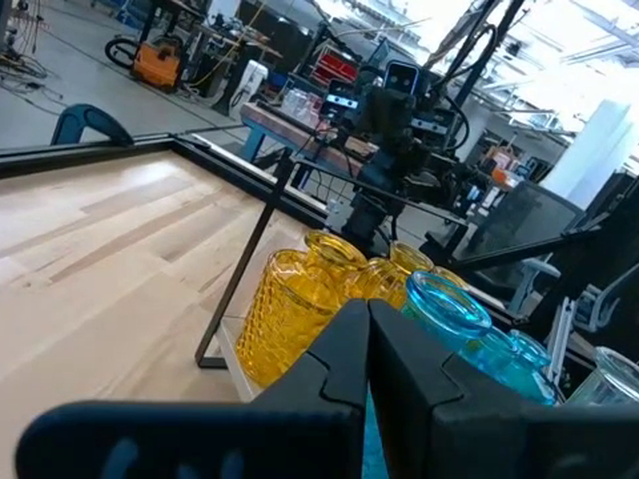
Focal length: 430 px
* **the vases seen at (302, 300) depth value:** 26 cm.
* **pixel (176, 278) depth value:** 43 cm.
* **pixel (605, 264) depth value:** 70 cm.
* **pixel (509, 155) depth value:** 494 cm.
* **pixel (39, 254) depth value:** 37 cm.
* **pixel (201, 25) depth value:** 497 cm.
